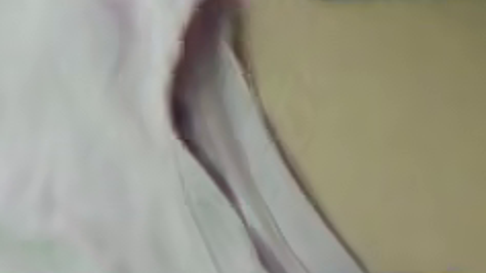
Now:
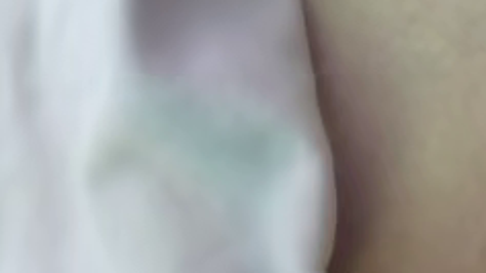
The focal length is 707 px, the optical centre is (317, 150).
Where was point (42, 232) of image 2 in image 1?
out of view
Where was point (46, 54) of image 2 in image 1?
out of view
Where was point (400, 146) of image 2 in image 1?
out of view
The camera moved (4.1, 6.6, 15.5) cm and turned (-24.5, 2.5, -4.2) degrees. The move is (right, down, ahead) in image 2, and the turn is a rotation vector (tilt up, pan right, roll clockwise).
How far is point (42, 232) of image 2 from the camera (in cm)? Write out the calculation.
Match in image 1: out of view, so can't triangulate
Depth by eye ≈ 14.0 cm
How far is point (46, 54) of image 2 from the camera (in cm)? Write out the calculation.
Match in image 1: out of view, so can't triangulate
Depth by eye ≈ 13.6 cm
